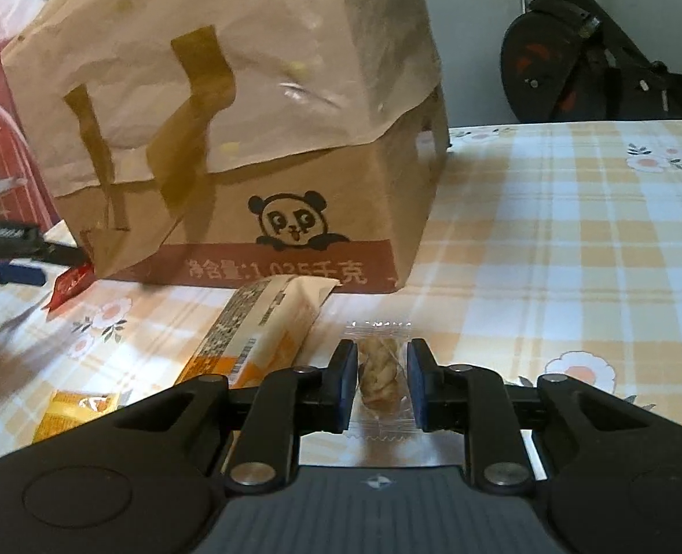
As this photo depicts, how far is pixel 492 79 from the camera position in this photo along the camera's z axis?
142.3cm

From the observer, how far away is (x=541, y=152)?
33.1 cm

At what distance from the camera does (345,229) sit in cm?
21.6

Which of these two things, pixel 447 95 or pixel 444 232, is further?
pixel 447 95

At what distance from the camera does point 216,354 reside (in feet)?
0.606

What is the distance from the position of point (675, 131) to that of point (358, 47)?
34.6 cm

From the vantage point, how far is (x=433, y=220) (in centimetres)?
28.4

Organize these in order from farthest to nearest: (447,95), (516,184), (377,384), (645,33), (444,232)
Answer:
1. (447,95)
2. (645,33)
3. (516,184)
4. (444,232)
5. (377,384)

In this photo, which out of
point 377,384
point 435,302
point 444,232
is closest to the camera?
point 377,384

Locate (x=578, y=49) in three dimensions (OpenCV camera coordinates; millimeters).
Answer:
(655, -630, 949)

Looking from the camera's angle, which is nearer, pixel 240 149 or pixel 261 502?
pixel 261 502

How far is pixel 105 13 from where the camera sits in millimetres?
174

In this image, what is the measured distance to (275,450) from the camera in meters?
0.066

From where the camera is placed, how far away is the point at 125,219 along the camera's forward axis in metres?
0.270

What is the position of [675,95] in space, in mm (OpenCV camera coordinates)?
(777, -413, 714)

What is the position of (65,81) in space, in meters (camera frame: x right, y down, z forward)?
(-0.183, -0.121, 0.218)

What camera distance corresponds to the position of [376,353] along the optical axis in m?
0.144

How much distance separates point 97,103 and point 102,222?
104 millimetres

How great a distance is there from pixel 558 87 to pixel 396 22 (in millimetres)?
1161

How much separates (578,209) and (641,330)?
0.114 m

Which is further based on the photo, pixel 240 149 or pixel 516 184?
pixel 516 184

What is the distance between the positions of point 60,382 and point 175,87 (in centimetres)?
20.7

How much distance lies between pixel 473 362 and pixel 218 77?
0.175 metres
